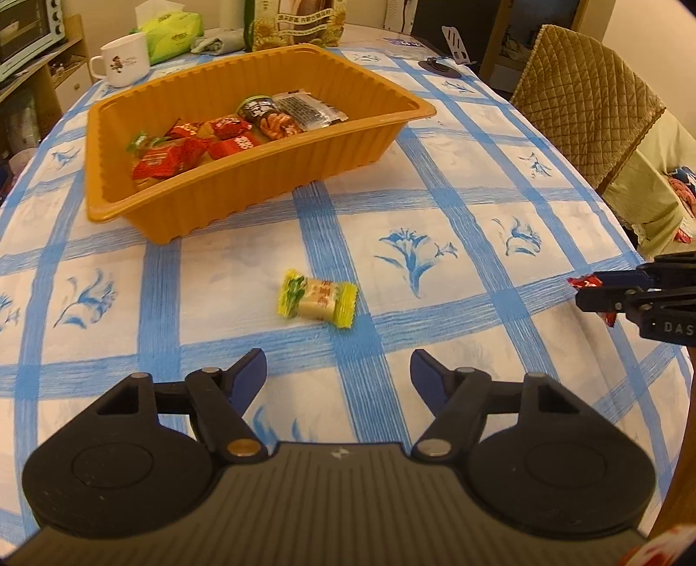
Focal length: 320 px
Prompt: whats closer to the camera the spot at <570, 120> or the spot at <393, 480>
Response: Looks like the spot at <393, 480>.

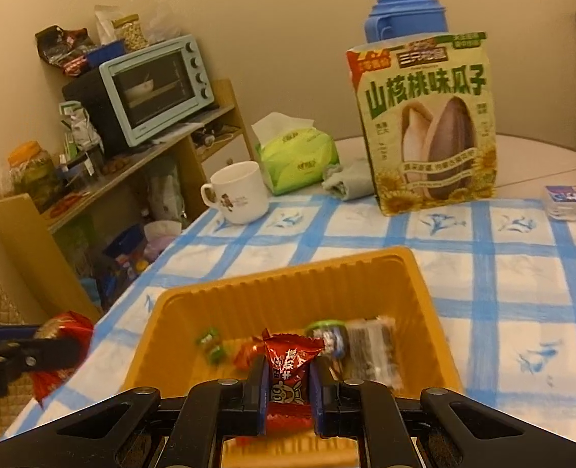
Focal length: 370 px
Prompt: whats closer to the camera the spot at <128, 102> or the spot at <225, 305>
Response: Looks like the spot at <225, 305>.

